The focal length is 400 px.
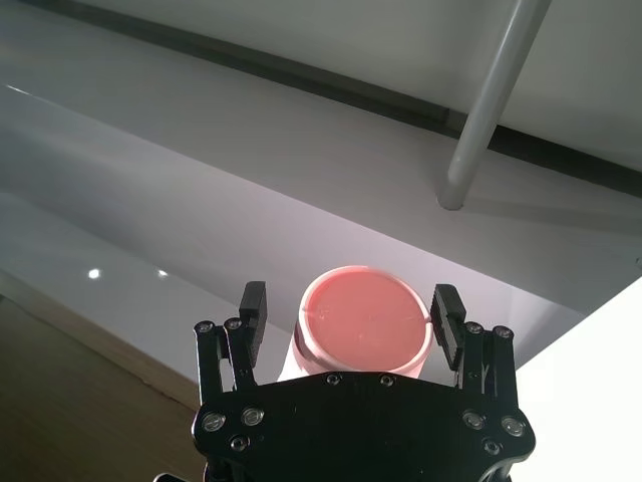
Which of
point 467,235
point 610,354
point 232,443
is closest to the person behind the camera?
point 232,443

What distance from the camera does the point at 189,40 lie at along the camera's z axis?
114.5cm

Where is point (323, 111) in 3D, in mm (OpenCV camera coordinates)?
(0, -324, 960)

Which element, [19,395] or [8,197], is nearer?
[19,395]

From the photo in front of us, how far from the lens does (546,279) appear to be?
0.649m

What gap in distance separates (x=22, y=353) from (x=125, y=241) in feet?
1.377

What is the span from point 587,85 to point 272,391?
2.786ft

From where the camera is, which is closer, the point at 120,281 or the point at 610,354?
the point at 610,354

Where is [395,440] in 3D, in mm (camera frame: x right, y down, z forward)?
(19, 51, 102)

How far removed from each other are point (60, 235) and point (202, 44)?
0.803 meters

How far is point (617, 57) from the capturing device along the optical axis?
2.197ft

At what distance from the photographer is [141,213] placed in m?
1.065

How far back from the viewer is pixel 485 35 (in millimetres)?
742

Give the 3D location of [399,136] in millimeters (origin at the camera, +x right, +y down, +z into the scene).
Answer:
(176, -252, 911)

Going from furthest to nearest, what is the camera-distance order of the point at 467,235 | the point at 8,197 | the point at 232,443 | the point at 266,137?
the point at 8,197 → the point at 266,137 → the point at 467,235 → the point at 232,443

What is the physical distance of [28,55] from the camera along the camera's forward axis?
3.478 ft

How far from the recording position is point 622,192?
0.831 meters

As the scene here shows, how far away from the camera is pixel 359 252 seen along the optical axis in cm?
75.2

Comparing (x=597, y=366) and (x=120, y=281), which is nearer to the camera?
(x=597, y=366)

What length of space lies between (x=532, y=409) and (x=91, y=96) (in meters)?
1.113

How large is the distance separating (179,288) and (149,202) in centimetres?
33.3

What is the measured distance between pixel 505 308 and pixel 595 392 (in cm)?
24.7

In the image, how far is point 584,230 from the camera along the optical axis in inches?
29.11
